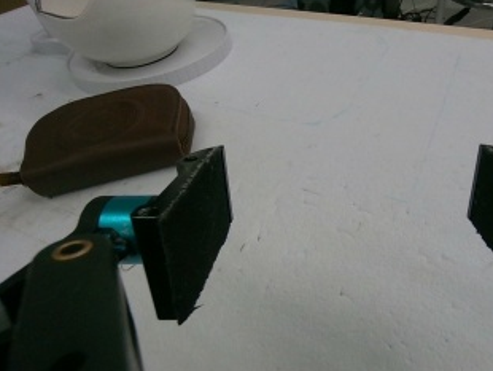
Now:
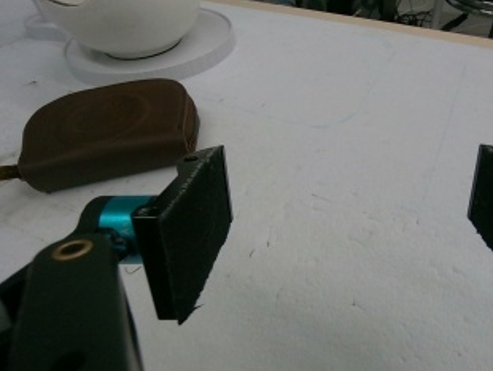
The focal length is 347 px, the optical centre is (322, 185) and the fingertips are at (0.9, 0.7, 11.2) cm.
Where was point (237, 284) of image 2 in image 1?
[228, 277]
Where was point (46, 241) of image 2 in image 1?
[47, 242]
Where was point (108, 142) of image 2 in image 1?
[105, 146]
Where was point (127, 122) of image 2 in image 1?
[123, 126]
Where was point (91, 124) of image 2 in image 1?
[88, 130]
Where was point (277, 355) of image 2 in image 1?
[265, 345]
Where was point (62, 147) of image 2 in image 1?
[61, 152]
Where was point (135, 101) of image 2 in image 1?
[131, 106]
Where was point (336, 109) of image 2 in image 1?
[328, 105]
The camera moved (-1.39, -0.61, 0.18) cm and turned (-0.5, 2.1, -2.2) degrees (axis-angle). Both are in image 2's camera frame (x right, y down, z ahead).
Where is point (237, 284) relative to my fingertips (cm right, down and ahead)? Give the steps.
In image 1: (228, 277)
Lens distortion: small
Without the rotation = (228, 277) rotated by (0.5, -2.1, 2.2) degrees = (211, 271)
Shift in x = 211 - 237 = -26 px
Pixels from centre = 211 - 322 = -111 px
Depth = (focal length * move right - pixels from centre * move ahead) / shift = (347 * (-1.39) - (-111) * 0.18) / (-26) = (-482.33 - (-19.98)) / (-26) = -462.35 / (-26) = 17.8 cm
Right of the camera = (x - centre x) * depth / focal length = (237 - 322) * 17.8 / 347 = -4.4 cm
Down from the camera = (y - centre y) * depth / focal length = (284 - 185) * 17.8 / 347 = 5.1 cm
From the fingertips = (right, down, depth) - fingertips = (-4.4, 5.1, 17.8) - (0.9, 0.7, 11.2) = (-5.3, 4.4, 6.6) cm
Is that point where the fingertips would close? no
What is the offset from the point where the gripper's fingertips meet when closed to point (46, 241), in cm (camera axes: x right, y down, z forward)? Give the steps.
In image 1: (47, 242)
Lens distortion: small
Without the rotation = (47, 242) rotated by (0.5, -2.1, 2.2) degrees = (24, 229)
Shift in x = 24 - 46 = -22 px
Pixels from centre = 24 - 322 = -298 px
Depth = (focal length * move right - pixels from centre * move ahead) / shift = (347 * (-1.39) - (-298) * 0.18) / (-22) = (-482.33 - (-53.64)) / (-22) = -428.69 / (-22) = 19.5 cm
Right of the camera ~ -15.7 cm
Down from the camera ~ 3.1 cm
From the fingertips = (right, down, depth) - fingertips = (-15.7, 3.1, 19.5) - (0.9, 0.7, 11.2) = (-16.6, 2.4, 8.3) cm
Is that point where the fingertips would close? no
